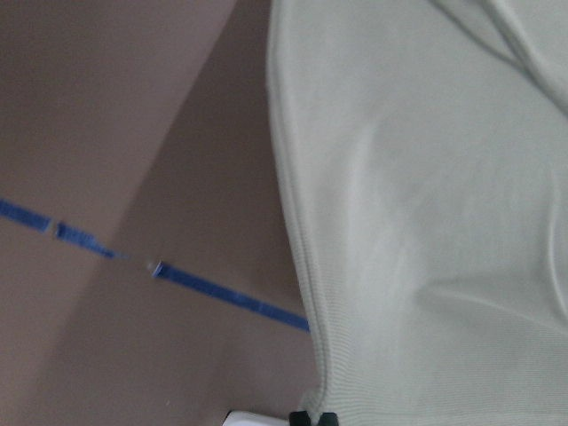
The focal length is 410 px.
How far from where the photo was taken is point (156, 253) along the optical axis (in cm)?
29.9

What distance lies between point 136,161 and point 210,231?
7.3 cm

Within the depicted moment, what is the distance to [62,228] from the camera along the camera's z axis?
0.911ft

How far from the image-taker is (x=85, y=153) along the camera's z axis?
0.280 m

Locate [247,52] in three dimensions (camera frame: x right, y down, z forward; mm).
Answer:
(-28, -121, 308)

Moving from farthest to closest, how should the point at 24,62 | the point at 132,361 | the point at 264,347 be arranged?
1. the point at 264,347
2. the point at 132,361
3. the point at 24,62

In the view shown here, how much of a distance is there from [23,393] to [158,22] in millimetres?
271

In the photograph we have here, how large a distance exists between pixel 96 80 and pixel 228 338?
0.208m

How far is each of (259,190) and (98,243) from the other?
4.76 inches

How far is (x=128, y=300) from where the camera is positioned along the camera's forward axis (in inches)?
11.59

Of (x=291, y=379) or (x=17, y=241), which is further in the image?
(x=291, y=379)

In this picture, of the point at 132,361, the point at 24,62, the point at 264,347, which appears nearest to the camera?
the point at 24,62

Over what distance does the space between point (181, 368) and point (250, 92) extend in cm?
21.3

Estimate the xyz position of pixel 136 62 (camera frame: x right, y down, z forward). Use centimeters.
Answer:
(-10.3, -10.7, 28.8)

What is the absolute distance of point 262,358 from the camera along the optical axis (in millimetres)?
325

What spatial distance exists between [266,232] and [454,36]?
0.707ft

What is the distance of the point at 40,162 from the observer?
271 mm

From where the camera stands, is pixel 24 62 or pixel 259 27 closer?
pixel 24 62

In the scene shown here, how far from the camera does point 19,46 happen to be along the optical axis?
10.36 inches

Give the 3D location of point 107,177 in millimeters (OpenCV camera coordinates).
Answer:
(-122, -26, 286)

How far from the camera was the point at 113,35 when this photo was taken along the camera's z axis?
0.923 ft

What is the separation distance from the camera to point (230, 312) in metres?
0.316
